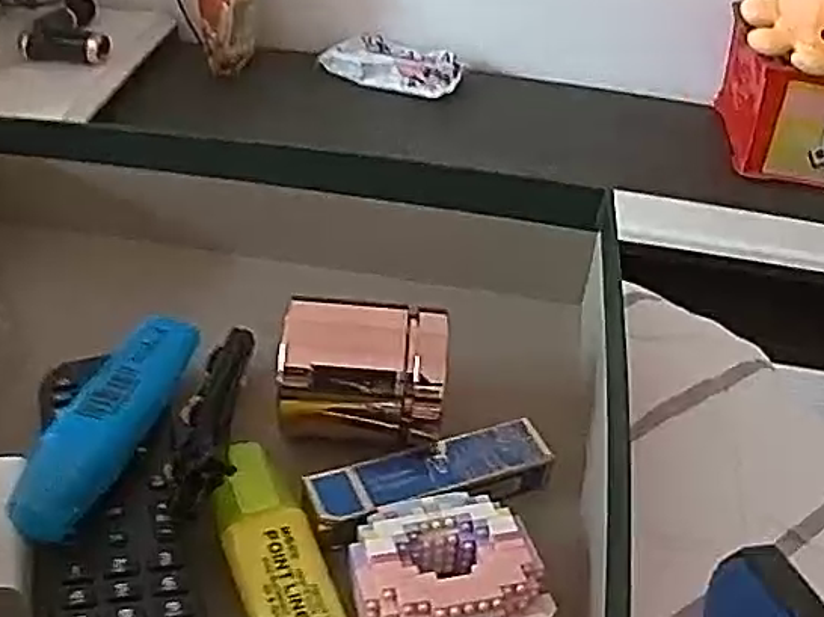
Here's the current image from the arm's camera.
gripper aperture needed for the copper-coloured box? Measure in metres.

0.052 metres

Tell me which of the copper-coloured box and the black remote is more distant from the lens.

The copper-coloured box

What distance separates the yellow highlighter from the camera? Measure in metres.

0.249 metres

